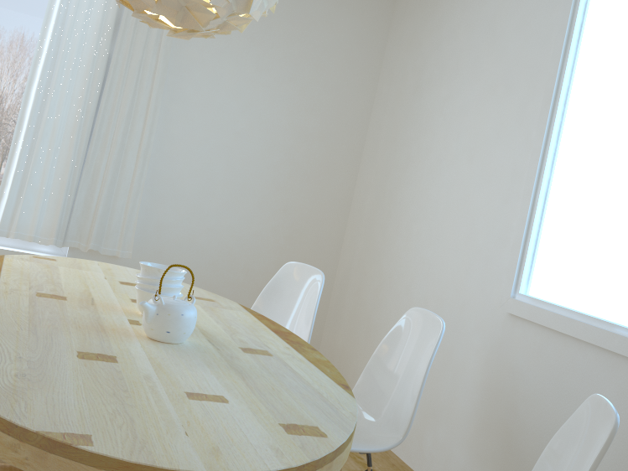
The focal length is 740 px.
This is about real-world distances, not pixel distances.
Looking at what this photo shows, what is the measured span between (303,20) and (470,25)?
1217 mm

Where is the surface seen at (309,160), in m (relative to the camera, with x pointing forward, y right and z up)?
(4.85, -0.03, 0.49)

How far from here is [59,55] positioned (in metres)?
4.16

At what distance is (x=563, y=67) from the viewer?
10.3ft

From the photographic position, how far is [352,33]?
4841 mm

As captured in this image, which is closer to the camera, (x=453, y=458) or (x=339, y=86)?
(x=453, y=458)

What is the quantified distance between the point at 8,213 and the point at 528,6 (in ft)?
9.77

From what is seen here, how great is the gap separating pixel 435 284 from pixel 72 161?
213 centimetres

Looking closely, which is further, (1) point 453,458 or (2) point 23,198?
(2) point 23,198

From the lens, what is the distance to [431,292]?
387 cm

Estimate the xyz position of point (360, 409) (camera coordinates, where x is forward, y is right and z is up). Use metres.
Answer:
(2.70, 0.17, -0.62)

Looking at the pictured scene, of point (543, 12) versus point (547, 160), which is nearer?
point (547, 160)

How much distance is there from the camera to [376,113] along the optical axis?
4884mm

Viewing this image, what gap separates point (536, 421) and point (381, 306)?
58.2 inches

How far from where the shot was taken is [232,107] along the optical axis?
15.2 ft

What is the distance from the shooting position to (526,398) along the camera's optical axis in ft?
10.0

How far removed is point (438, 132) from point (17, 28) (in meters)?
2.47

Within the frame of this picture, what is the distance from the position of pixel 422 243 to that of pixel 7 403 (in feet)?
9.56

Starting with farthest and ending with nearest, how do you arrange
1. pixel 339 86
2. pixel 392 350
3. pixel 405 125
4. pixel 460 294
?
pixel 339 86 → pixel 405 125 → pixel 460 294 → pixel 392 350

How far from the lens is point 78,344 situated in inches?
73.2

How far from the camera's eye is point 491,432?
323 cm

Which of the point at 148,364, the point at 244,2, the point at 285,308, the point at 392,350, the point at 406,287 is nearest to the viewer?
the point at 148,364

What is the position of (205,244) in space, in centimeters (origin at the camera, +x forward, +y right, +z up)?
(468, -68, -5)
